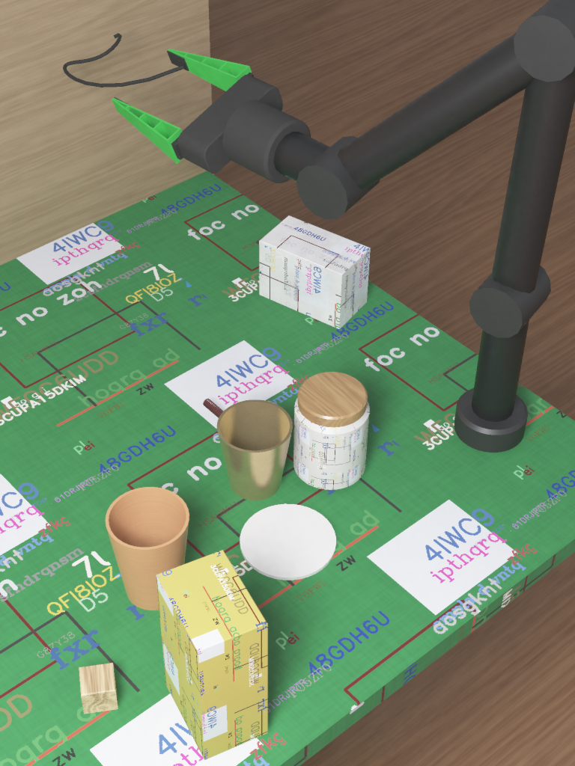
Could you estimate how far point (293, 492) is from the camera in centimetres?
138.5

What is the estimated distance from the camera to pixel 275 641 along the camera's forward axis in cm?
124.3

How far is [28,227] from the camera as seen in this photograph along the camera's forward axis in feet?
5.47

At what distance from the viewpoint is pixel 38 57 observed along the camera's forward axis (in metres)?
1.54

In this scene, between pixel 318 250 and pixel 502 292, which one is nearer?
pixel 502 292

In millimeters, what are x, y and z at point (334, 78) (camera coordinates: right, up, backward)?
(117, 763, -3264)

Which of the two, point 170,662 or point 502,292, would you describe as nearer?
point 170,662

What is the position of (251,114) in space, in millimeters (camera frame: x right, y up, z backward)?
(-37, 274, -1328)

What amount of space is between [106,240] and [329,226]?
1.15m

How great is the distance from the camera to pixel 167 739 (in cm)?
116.4

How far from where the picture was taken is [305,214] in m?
2.83

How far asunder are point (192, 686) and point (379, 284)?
5.389 feet

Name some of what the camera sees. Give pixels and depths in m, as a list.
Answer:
- coaster (287,541): 1.329 m
- cup (254,434): 1.390 m

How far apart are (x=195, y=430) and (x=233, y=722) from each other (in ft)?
1.33

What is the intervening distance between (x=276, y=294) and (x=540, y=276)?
397 millimetres

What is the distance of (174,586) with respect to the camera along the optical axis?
3.564ft

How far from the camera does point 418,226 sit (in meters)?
2.80

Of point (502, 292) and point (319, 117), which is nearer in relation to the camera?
point (502, 292)
